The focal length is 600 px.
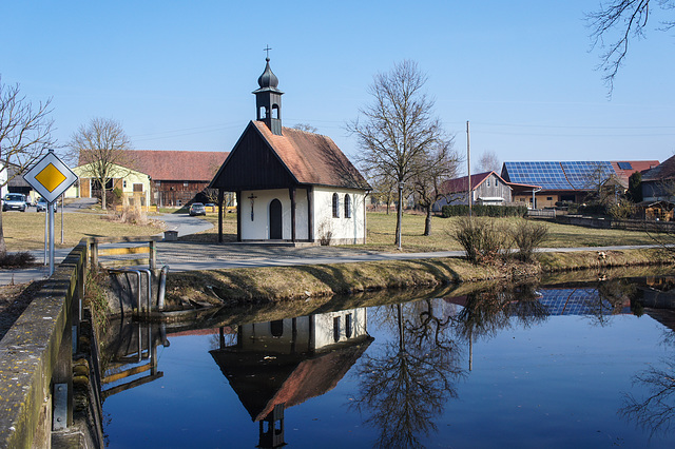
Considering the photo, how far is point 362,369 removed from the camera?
30.5 ft

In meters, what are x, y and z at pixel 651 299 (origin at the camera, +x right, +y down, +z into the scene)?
(8.65, 2.08, 16.64)

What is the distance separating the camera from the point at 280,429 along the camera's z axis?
22.1ft

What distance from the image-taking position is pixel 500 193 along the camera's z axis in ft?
234

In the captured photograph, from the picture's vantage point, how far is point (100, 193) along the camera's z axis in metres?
67.2

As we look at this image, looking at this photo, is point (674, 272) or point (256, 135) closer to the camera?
point (674, 272)

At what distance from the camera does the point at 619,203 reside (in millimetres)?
51094

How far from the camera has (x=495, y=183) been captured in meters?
70.8

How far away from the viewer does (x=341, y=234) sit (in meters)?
30.4

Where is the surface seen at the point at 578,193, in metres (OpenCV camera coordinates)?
(29.38, -3.79, 73.62)

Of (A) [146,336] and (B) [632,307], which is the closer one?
(A) [146,336]

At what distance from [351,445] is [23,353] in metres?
4.40

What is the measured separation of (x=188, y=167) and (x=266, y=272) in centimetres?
6263

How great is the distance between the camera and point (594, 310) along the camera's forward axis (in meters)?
14.9

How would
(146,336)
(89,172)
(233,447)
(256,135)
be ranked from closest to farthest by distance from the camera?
1. (233,447)
2. (146,336)
3. (256,135)
4. (89,172)

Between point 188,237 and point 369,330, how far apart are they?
22.1 meters

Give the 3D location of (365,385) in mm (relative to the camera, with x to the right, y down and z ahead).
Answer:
(391, 2251, 8453)

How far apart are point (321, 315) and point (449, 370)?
4.95 m

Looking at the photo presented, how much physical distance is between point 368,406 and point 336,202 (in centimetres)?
2312

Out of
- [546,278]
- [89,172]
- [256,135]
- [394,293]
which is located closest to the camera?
[394,293]

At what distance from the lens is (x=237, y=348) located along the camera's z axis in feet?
34.7

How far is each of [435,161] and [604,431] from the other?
84.9 ft
